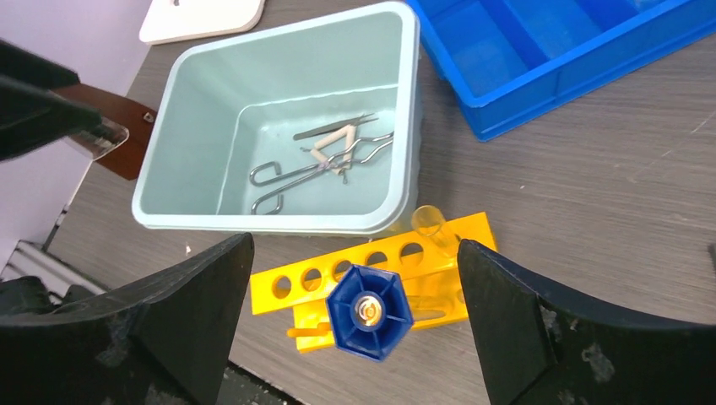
Moving the blue hexagonal cap at pixel (x=366, y=301) so it sits at the blue divided tray at pixel (x=525, y=54): farther from the camera, or closer to the camera?

farther

In the picture, do the jaws of the gripper sit to the left or to the right of the blue divided tray at pixel (x=525, y=54)?

left

Which way must the blue hexagonal cap at pixel (x=366, y=301) move to reach the blue divided tray at pixel (x=525, y=54), left or right?

right

